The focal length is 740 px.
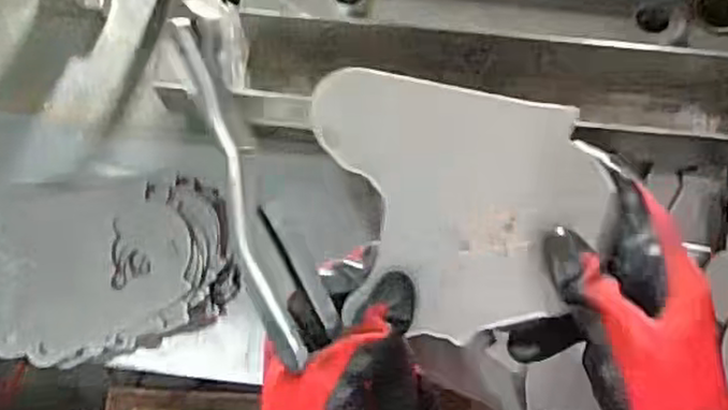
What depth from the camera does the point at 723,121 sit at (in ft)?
1.58

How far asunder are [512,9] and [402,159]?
6.28 inches

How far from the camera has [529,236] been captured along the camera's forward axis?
359mm

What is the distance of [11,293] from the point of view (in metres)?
0.57

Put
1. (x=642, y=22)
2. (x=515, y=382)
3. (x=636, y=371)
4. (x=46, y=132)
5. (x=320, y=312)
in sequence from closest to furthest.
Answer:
(x=636, y=371) → (x=320, y=312) → (x=642, y=22) → (x=515, y=382) → (x=46, y=132)

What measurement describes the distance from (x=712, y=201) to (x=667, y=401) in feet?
0.97

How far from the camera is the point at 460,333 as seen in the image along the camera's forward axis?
0.36 metres

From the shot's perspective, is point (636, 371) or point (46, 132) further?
point (46, 132)

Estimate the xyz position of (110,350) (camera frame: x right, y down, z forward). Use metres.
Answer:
(-0.186, 0.106, 0.542)

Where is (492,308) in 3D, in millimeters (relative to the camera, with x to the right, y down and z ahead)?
(62, 50, 359)

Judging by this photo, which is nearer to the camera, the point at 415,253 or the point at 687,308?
the point at 687,308

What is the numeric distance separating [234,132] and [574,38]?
23.6cm

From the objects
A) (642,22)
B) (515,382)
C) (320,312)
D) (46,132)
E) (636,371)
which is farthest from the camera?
(46,132)

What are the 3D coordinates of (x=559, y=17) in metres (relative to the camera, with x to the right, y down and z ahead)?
(0.122, -0.116, 0.460)

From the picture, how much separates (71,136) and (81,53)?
0.08 meters

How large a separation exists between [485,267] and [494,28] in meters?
0.17

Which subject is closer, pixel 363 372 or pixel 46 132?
pixel 363 372

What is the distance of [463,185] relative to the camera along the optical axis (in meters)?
0.36

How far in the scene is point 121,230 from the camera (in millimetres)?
563

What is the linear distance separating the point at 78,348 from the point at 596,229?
1.260 ft

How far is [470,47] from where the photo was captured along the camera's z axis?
1.536ft

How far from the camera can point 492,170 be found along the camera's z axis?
1.189 ft

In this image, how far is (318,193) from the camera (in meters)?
0.57
